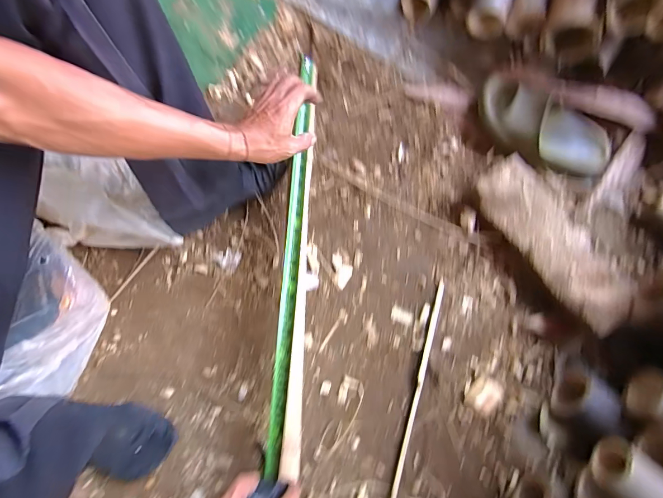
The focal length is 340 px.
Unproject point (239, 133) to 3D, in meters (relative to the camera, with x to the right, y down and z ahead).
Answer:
(-0.113, -0.142, 0.420)

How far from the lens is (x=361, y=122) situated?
63.3 cm

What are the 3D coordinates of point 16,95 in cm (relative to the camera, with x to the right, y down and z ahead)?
(-25.7, -12.5, 27.8)

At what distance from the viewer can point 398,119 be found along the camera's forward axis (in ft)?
2.08

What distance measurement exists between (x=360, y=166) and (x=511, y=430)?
489mm

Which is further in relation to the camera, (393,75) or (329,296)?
(393,75)

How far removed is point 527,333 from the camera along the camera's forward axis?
0.56m

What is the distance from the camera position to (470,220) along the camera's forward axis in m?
0.58

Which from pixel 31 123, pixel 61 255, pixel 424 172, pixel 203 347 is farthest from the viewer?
pixel 424 172

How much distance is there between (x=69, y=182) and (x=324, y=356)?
0.47m

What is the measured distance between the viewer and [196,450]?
517 millimetres

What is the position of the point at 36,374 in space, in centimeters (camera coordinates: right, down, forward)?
(-40.4, 17.1, 46.8)

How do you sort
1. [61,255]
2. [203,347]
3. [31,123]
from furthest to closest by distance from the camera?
[203,347], [61,255], [31,123]

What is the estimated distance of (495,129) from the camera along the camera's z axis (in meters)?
0.60

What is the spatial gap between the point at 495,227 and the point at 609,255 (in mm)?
190

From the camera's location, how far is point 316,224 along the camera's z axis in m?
0.60

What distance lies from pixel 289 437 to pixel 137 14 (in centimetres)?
53.1

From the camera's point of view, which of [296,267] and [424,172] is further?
[424,172]

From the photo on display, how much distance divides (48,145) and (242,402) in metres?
0.41

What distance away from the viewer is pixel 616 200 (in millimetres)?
578

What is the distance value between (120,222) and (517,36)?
71.4cm

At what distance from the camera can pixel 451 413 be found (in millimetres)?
536

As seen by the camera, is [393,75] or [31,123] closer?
[31,123]
